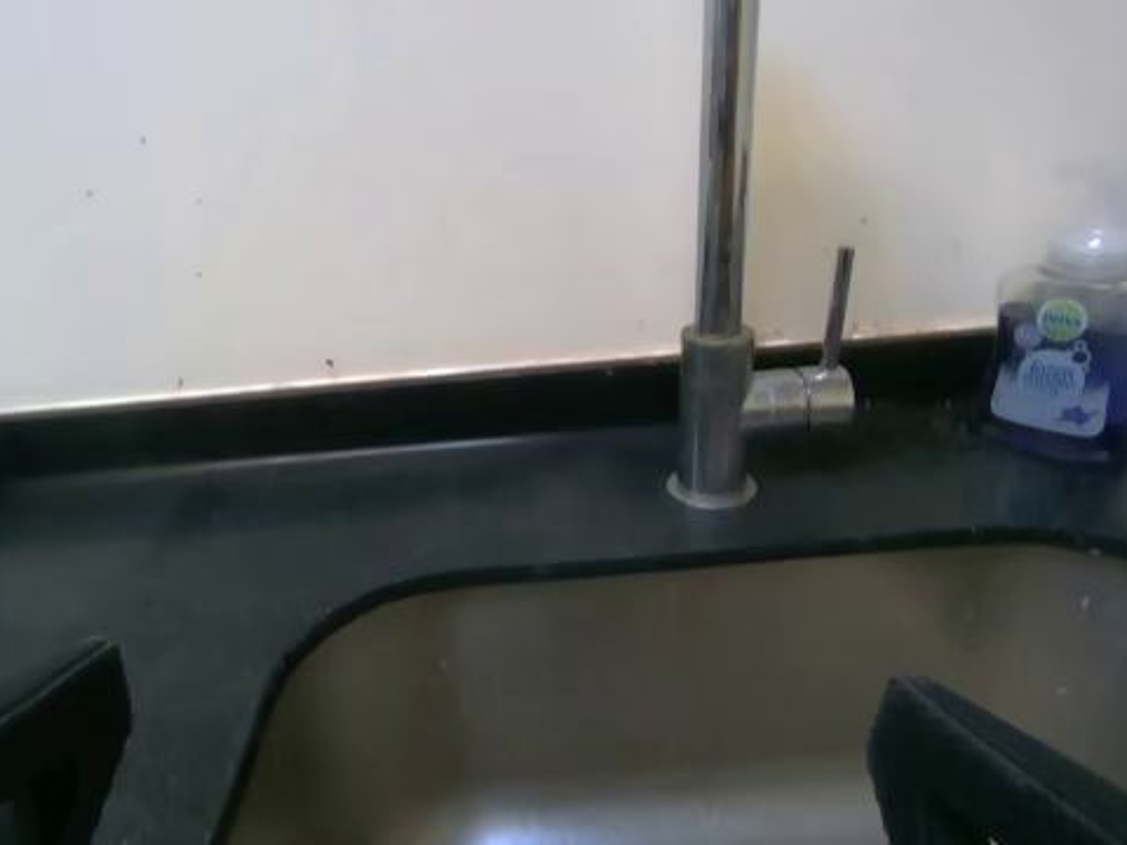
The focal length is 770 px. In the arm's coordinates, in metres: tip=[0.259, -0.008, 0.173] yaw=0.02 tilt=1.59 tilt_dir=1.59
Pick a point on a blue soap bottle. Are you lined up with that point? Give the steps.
Blue soap bottle: at (1078, 353)
Going straight down, the gripper lands: below the picture
Offset right in the picture ≈ 0.295 m
Offset up in the picture ≈ 0.320 m
Picture right, in the arm's axes = (cos(yaw), sin(yaw)) = (cos(0.02), sin(0.02)) = (1.000, 0.020)
Picture up, in the arm's axes = (-sin(yaw), cos(yaw)) = (-0.020, 1.000)
Move = offset right · picture right + offset up · picture up = 0.295 · (1.000, 0.020) + 0.320 · (-0.020, 1.000) = (0.289, 0.326) m
New position = tip + move = (0.259, -0.008) + (0.289, 0.326) = (0.548, 0.318) m
Distance to move = √(0.289² + 0.326²) = 0.436 m
Lined up (within 0.02 m)? 0.436 ≥ 0.02, so no
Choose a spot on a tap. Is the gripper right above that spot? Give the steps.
Tap: at (719, 282)
Going straight down, the gripper lands: below the picture
Offset right in the picture ≈ 0.098 m
Offset up in the picture ≈ 0.300 m
Picture right, in the arm's axes = (cos(yaw), sin(yaw)) = (cos(0.02), sin(0.02)) = (1.000, 0.020)
Picture up, in the arm's axes = (-sin(yaw), cos(yaw)) = (-0.020, 1.000)
Move = offset right · picture right + offset up · picture up = 0.098 · (1.000, 0.020) + 0.300 · (-0.020, 1.000) = (0.092, 0.302) m
New position = tip + move = (0.259, -0.008) + (0.092, 0.302) = (0.351, 0.294) m
Distance to move = √(0.092² + 0.302²) = 0.316 m
Lined up (within 0.02 m)? 0.316 ≥ 0.02, so no
